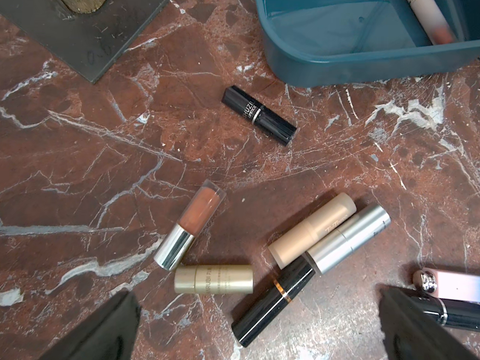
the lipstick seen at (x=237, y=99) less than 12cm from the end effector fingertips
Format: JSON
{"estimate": false}
